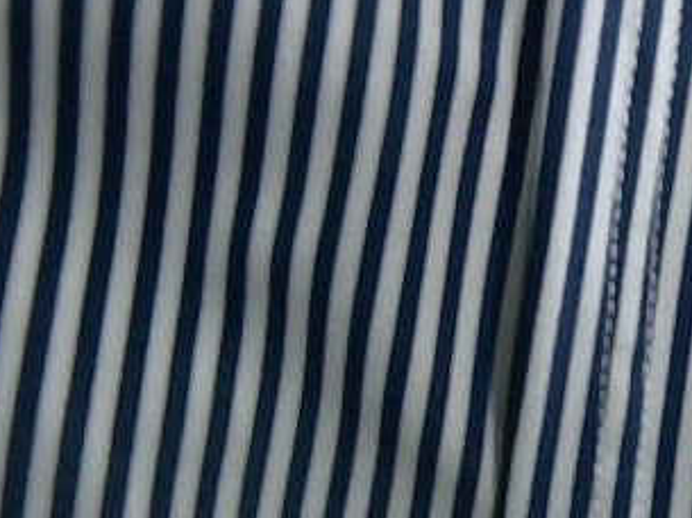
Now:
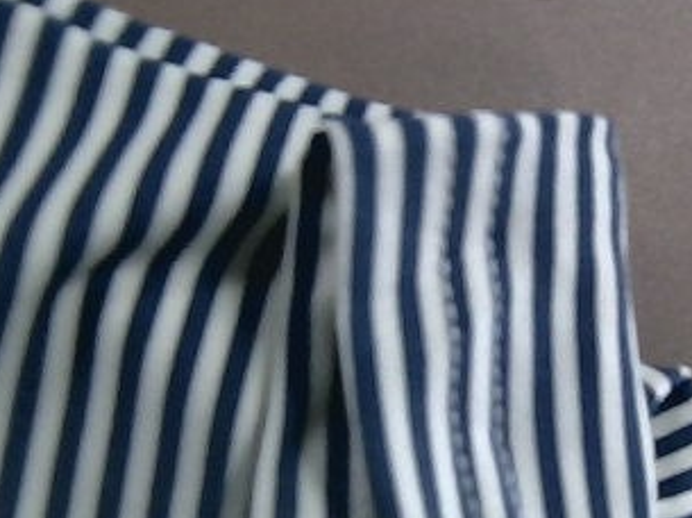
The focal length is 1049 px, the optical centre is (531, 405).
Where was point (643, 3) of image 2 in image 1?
out of view
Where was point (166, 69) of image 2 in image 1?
out of view
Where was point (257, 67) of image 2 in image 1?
out of view
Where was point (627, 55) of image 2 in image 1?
out of view
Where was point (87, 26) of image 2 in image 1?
out of view
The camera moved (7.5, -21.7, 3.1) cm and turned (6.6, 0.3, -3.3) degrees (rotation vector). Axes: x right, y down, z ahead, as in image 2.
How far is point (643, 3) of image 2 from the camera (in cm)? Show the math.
Same point in image 1: out of view, so can't triangulate
Depth ≈ 16.4 cm
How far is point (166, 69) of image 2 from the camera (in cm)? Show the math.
Same point in image 1: out of view, so can't triangulate
Depth ≈ 13.9 cm
